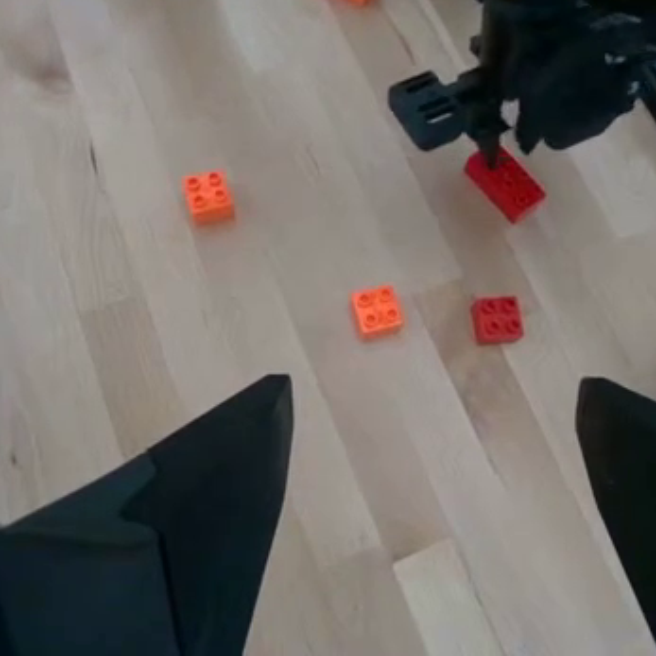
The span of the orange block @ column 375, row 303 from edge to edge is 3.3 centimeters.
The 3D distance between the orange block @ column 375, row 303 and the red block @ column 494, row 312 comes to 9.1 centimeters.
